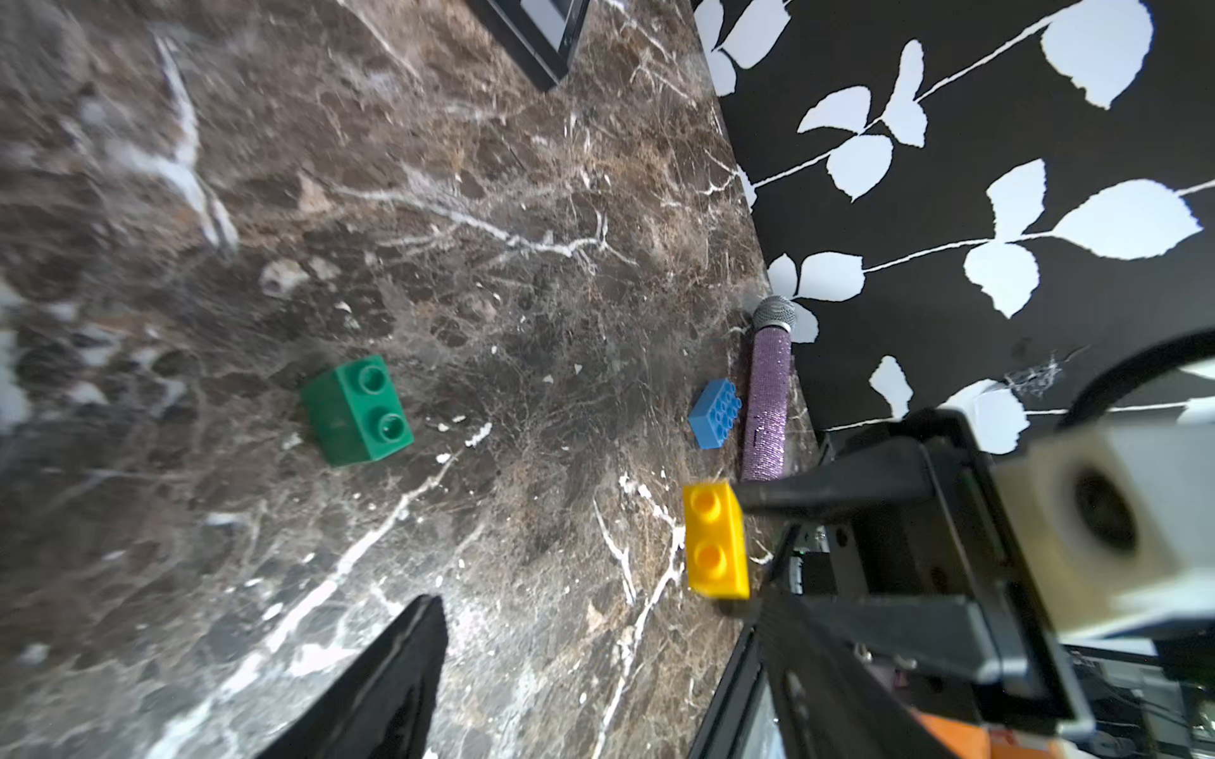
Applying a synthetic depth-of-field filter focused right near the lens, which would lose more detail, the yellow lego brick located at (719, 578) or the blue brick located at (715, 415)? The blue brick.
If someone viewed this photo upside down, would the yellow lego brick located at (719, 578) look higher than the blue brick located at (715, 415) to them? Yes.
